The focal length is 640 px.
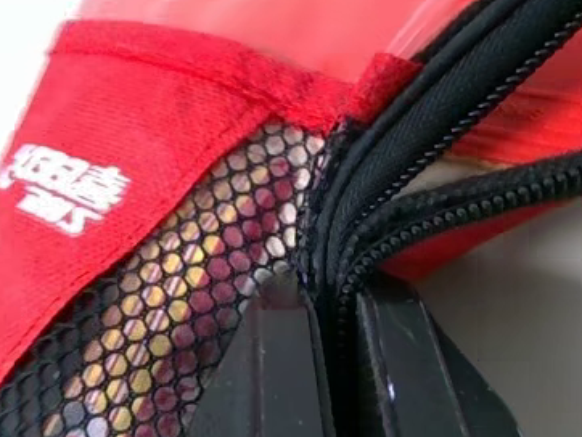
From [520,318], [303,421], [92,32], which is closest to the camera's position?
[303,421]

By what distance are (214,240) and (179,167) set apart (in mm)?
17

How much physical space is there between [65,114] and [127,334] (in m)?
0.055

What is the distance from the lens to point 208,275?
0.104 m

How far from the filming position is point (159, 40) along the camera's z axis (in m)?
0.130

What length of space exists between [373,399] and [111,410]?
5.0cm

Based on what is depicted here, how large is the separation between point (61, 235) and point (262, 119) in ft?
0.145

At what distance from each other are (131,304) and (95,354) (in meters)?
0.010

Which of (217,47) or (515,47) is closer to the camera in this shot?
(515,47)

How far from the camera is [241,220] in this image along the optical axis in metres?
0.105

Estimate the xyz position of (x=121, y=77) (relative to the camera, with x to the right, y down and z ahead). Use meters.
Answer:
(-0.035, -0.029, 0.131)

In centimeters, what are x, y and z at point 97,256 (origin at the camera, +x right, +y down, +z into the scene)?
(-3.5, 0.7, 11.3)

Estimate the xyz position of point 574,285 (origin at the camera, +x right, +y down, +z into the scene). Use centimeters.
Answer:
(4.1, 1.0, 9.3)

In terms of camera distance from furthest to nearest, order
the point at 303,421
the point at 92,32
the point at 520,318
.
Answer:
1. the point at 92,32
2. the point at 520,318
3. the point at 303,421

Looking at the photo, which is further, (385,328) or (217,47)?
(217,47)

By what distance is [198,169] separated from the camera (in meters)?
0.112

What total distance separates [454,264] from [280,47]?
0.057 metres

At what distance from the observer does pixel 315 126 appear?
0.349 ft

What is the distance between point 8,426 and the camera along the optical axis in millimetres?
107

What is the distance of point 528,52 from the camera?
0.258 feet

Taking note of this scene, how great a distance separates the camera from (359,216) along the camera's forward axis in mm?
86

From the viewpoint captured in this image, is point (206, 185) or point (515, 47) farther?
point (206, 185)

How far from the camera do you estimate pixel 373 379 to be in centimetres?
6.9
